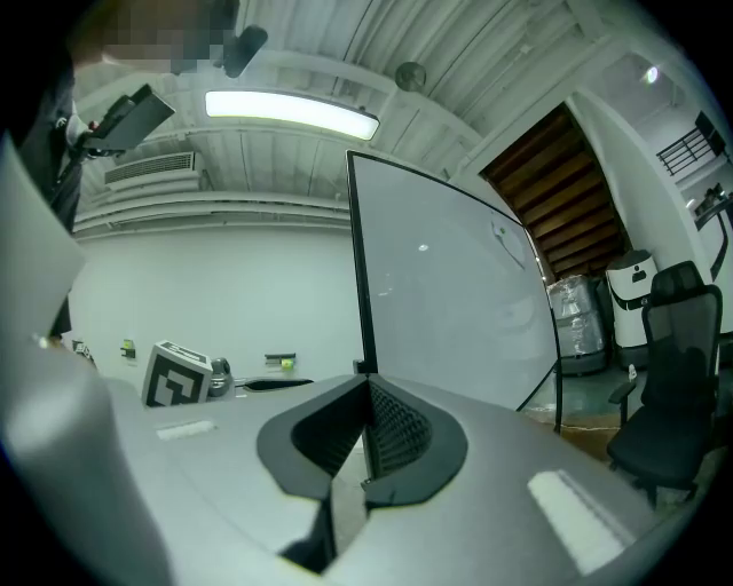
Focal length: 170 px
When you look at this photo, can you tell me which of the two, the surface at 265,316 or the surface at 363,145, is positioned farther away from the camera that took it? The surface at 265,316
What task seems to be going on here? The gripper seems to be held over a pale surface with nothing clearly grasped, so the exact task isn't clear.
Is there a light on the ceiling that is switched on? Yes, a long bright one.
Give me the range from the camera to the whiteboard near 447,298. 41 cm
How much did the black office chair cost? The photo can't tell that.
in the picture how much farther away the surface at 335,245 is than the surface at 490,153 94 cm
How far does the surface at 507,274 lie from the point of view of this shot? 58 cm
